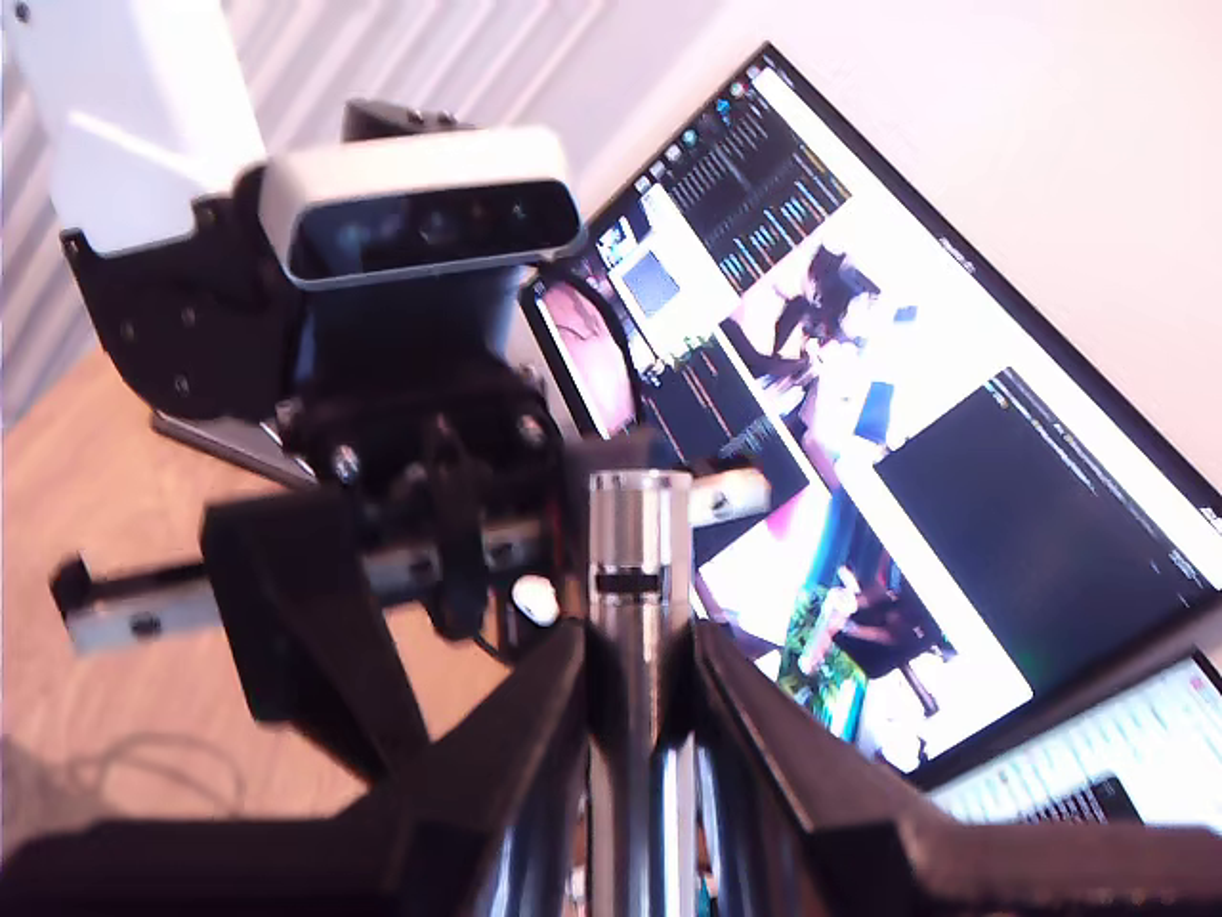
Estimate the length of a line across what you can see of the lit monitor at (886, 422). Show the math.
True size ~ 34.1 cm
Edges: (703, 607), (1017, 292)
Size in the image = sqrt((1017 - 703)**2 + (607 - 292)**2) = 445 px
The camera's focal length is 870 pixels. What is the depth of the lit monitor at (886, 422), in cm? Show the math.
Distance = focal length * true size / size in the image = 870 * 34.1 / 445 = 66.7 cm
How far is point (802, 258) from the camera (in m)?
0.75
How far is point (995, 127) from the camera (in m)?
0.75
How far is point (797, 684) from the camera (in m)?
0.66
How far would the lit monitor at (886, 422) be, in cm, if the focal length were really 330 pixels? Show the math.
Distance = focal length * true size / size in the image = 330 * 34.1 / 445 = 25.3 cm
